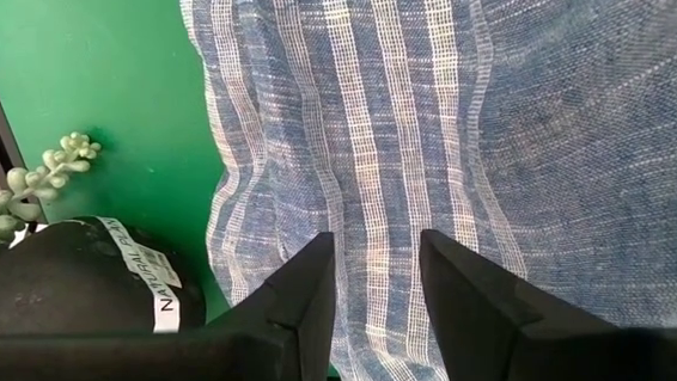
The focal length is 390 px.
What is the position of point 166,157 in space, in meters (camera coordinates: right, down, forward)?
(-0.082, -0.016, 0.185)

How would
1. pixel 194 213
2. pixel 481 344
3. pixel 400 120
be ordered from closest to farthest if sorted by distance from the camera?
pixel 481 344
pixel 400 120
pixel 194 213

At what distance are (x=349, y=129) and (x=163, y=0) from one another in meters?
0.093

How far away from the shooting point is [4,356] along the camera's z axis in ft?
0.109

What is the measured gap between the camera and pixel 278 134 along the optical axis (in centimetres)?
14.5

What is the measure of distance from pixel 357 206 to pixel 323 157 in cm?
2.4

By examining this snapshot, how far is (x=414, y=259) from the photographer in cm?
15.4

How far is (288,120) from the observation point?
14.3 cm

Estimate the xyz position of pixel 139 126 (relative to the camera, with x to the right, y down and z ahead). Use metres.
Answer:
(-0.093, -0.030, 0.179)

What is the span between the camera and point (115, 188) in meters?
0.195

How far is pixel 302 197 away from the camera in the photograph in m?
0.151

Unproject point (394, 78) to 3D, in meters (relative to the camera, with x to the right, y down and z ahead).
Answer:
(0.019, -0.039, 0.134)

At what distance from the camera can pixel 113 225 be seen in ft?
0.590

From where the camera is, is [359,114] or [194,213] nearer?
[359,114]

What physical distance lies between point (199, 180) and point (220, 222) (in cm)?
3.2

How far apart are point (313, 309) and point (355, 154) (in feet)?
0.273

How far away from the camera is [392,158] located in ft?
0.481

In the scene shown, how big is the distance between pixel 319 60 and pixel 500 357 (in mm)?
108

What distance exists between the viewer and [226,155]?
166 millimetres

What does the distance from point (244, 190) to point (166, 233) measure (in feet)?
0.221

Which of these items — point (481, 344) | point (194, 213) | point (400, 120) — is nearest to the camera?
point (481, 344)

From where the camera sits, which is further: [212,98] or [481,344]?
[212,98]
